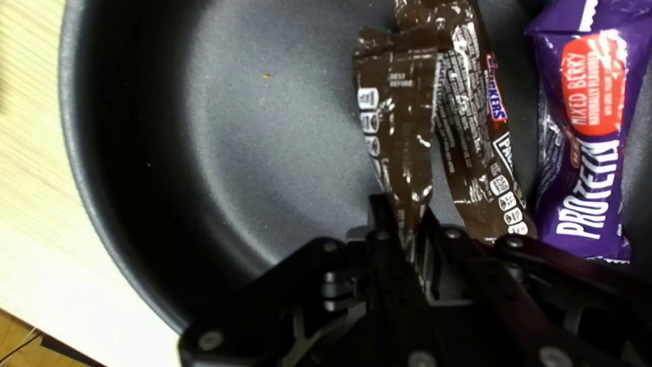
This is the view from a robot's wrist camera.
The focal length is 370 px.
| measured depth of point column 400, row 109 | 12.8 centimeters |
| distance camera to point column 219, row 96 | 19.6 centimeters |
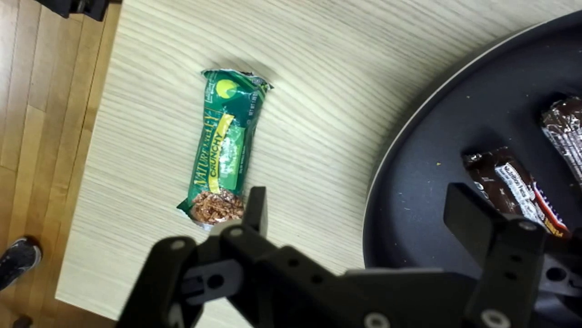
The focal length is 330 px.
| measured depth of point column 338, row 205 | 28.8 centimeters |
| distance camera to point column 515, row 267 | 8.6 centimeters |
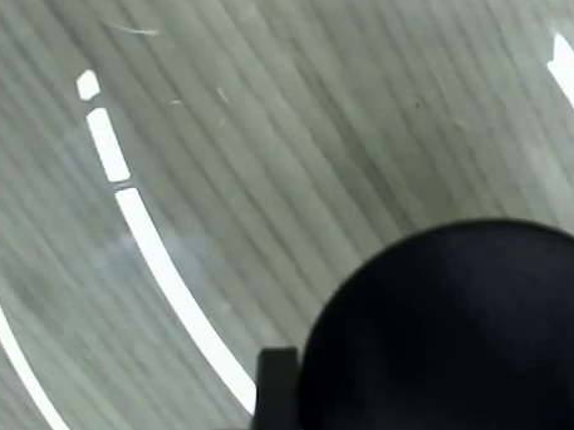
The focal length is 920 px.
| measured depth of point column 225, row 161 | 20.2 centimeters |
| distance camera to point column 165, row 4 | 19.3 centimeters |
